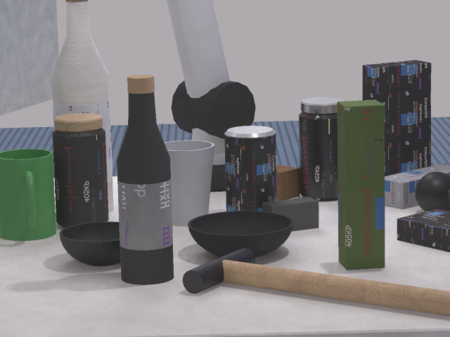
**How far away from the viewer does the jar @ (80, 169) sit, in m? No need to be exact. Format: JSON**
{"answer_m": 2.0}

**Could you estimate how far the block @ (297, 211) is from the camera, in m? No need to be exact. Format: JSON**
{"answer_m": 2.0}

**How far is the bowl @ (240, 227) from where the picture was taken, in m? No need to be exact. Format: JSON**
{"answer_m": 1.9}

**Give me the range from the camera to the box @ (361, 184). (in m) No need to be exact. Format: JSON**
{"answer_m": 1.8}

**So how far away from us is the spot at (435, 137) in this picture, in m? No need to be exact. Format: JSON**
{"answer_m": 6.1}

